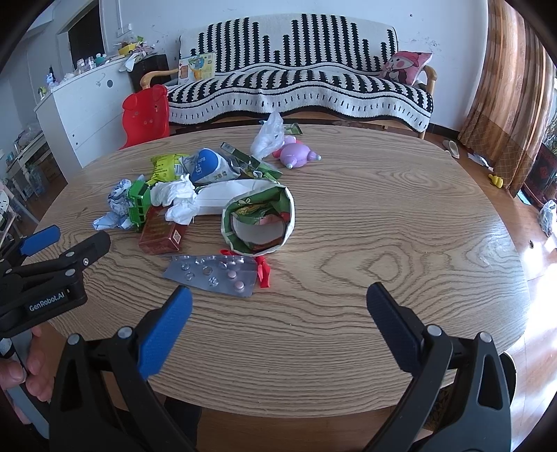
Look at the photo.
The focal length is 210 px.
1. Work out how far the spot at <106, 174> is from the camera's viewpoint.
Roughly 41.6 centimetres.
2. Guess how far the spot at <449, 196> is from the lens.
Roughly 29.2 centimetres.
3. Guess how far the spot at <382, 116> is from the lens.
Roughly 86.2 centimetres.
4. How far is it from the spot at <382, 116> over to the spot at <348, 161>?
Roughly 76.4 centimetres.
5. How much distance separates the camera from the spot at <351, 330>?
Roughly 17.6 centimetres.
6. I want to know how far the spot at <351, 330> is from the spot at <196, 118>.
Roughly 114.4 centimetres.
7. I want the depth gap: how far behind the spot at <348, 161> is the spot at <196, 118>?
Roughly 59.8 centimetres.
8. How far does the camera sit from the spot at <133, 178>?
Roughly 37.8 centimetres.
